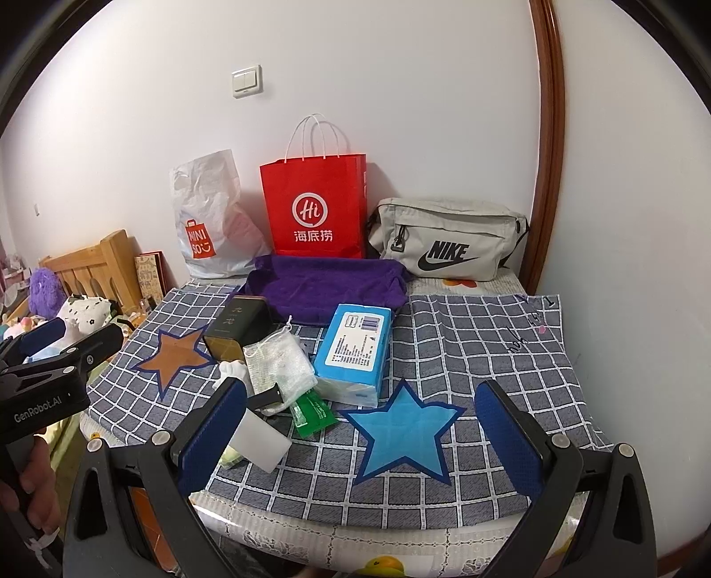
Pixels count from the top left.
straight-line distance pixel (151, 234) to pixel (501, 141) (centimeters)	119.8
distance from camera to pixel (567, 274) (centimeters)	54.6
lens-to-pixel (151, 234) distance (centimeters)	79.3
pixel (174, 282) vs pixel (329, 355) closest	pixel (329, 355)
